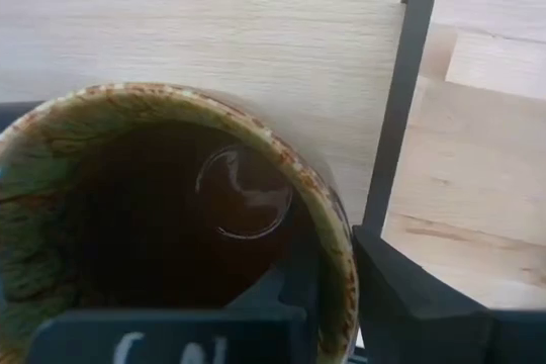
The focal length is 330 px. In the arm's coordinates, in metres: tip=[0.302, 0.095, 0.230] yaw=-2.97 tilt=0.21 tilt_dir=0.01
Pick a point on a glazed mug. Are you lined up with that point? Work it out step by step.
Glazed mug: pixel (37, 152)
Spot straight below the gripper: (341, 238)
Error right in the image ≈ -0.075 m
Error up in the image ≈ 0.032 m
Image right, in the arm's axes = (cos(yaw), sin(yaw)) = (cos(-2.97), sin(-2.97)) = (-0.985, -0.171)
Image up, in the arm's axes = (-sin(yaw), cos(yaw)) = (0.171, -0.985)
Move = error right · image right + error up · image up = -0.075 · (-0.985, -0.171) + 0.032 · (0.171, -0.985) = (0.079, -0.019) m
Goal = tip + move = (0.302, 0.095) + (0.079, -0.019) = (0.381, 0.076) m
Length of the move = √(0.079² + (-0.019)²) = 0.081 m
Lined up (within 0.02 m)? 0.081 ≥ 0.02, so no
